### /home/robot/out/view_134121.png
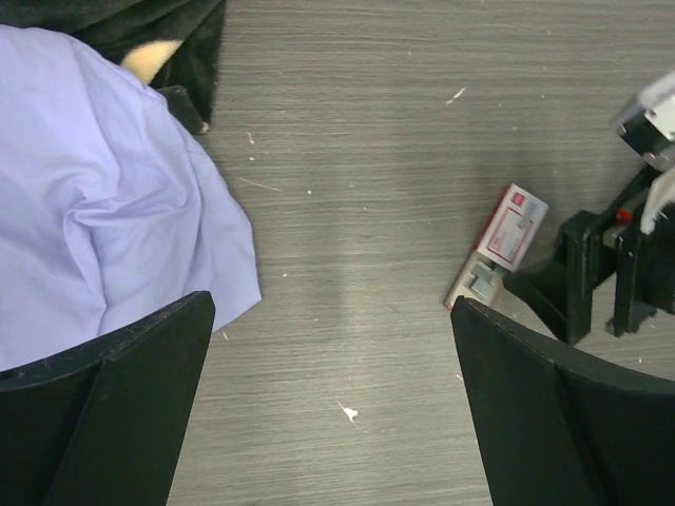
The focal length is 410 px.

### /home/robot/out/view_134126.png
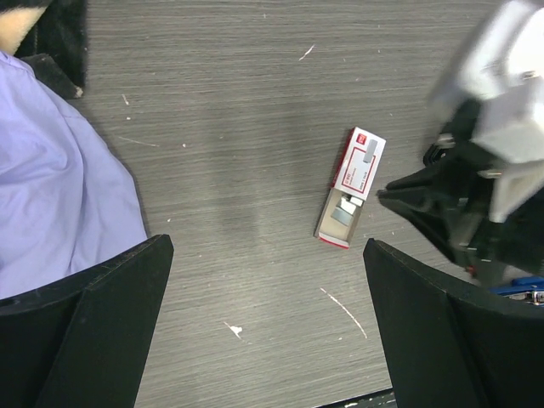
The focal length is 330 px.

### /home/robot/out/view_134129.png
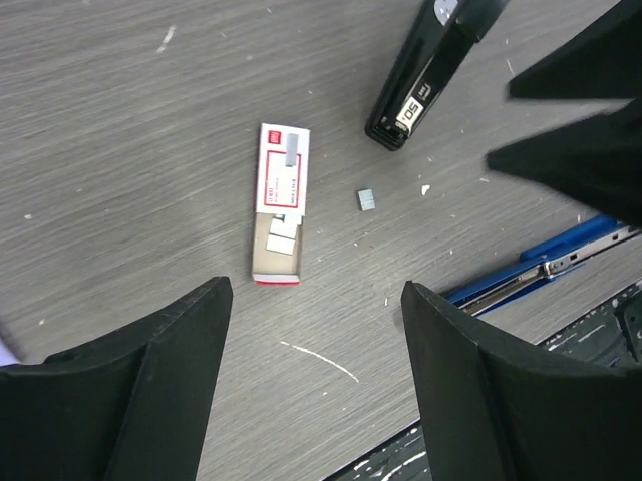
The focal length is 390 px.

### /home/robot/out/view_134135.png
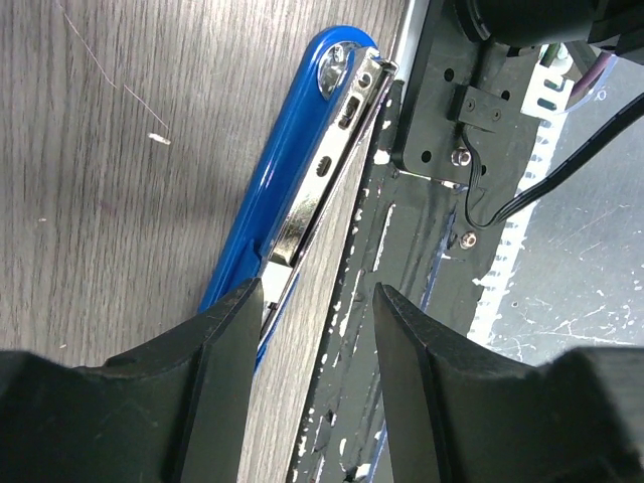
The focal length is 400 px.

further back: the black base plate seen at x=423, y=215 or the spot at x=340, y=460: the spot at x=340, y=460
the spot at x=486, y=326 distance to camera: 27.4 cm
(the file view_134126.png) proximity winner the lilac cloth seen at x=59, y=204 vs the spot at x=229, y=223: the lilac cloth seen at x=59, y=204
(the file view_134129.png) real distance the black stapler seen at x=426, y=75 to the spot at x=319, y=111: 8.8 cm
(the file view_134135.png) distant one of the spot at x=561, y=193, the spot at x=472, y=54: the spot at x=561, y=193
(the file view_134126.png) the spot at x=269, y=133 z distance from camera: 33.8 cm
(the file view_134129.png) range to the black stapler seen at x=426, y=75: 28.9 cm
